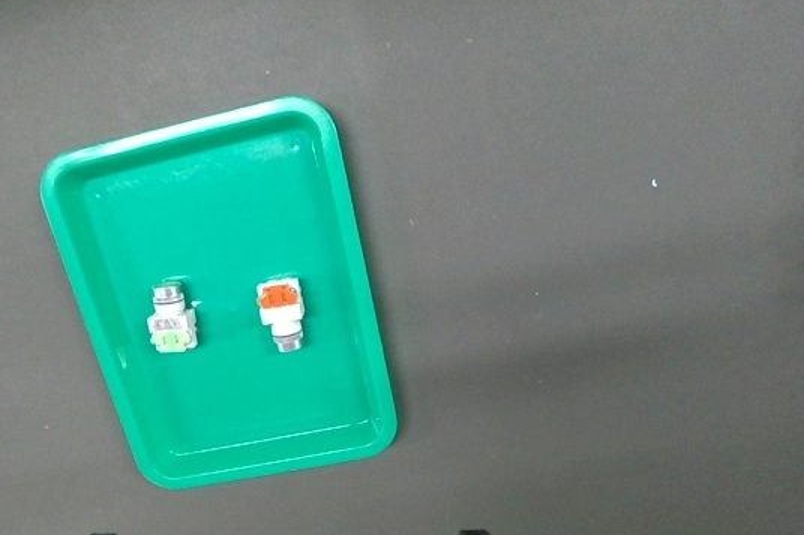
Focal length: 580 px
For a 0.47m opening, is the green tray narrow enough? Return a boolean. true
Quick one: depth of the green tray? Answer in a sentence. The green tray sits about 0.521m away.
